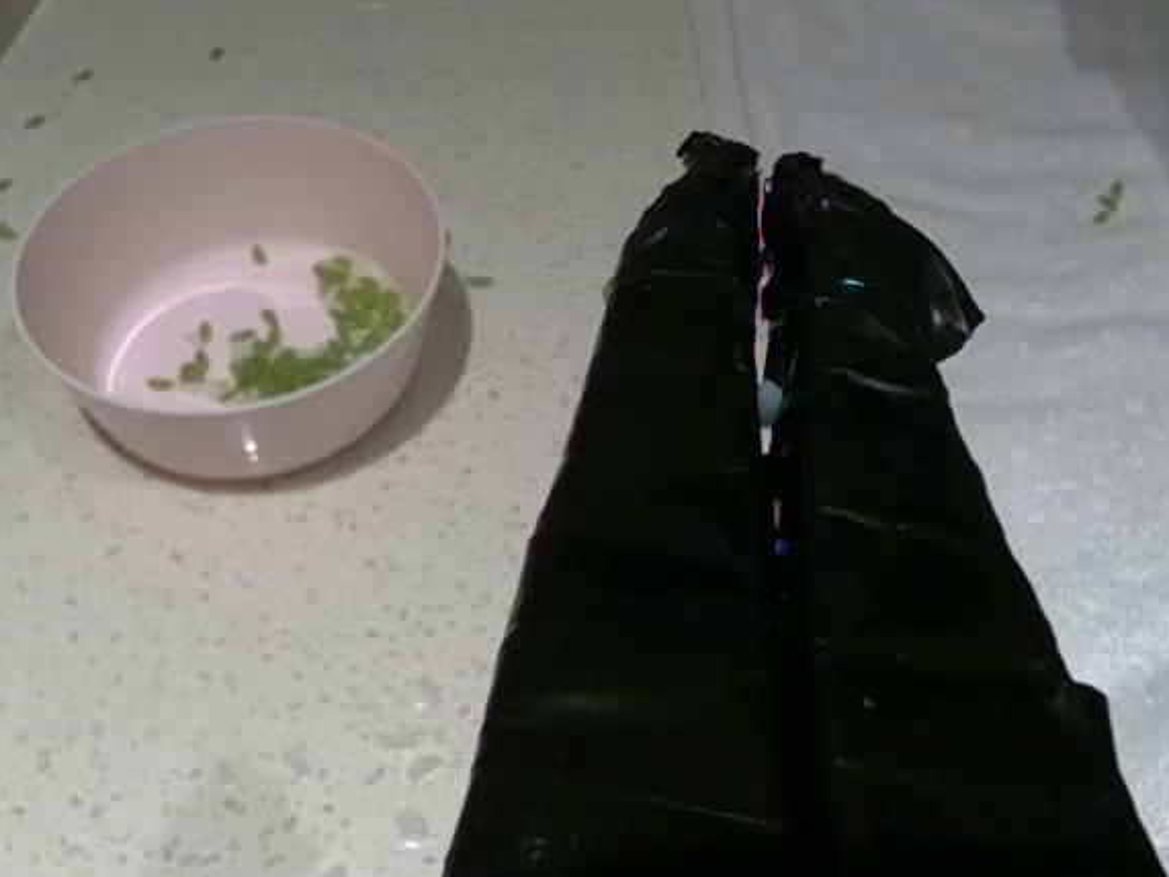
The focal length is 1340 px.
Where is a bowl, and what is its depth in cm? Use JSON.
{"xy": [177, 248], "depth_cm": 42.0}
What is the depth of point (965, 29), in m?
0.531
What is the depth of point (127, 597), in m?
0.350
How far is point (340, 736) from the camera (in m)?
0.327
